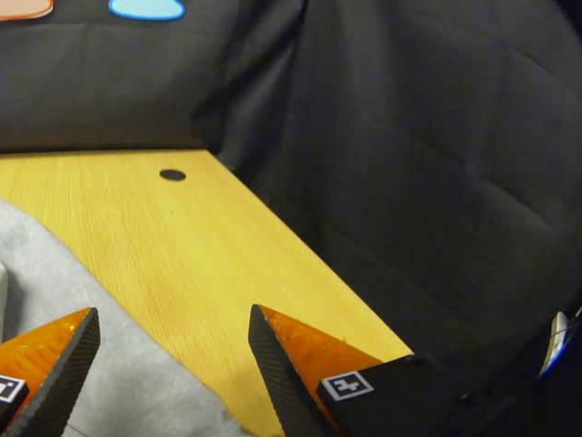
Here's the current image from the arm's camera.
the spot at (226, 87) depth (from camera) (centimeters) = 69
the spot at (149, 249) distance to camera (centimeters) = 37
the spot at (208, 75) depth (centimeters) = 63
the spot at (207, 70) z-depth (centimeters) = 62
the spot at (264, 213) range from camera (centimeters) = 56
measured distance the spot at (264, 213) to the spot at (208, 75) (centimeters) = 41
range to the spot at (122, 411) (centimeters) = 17
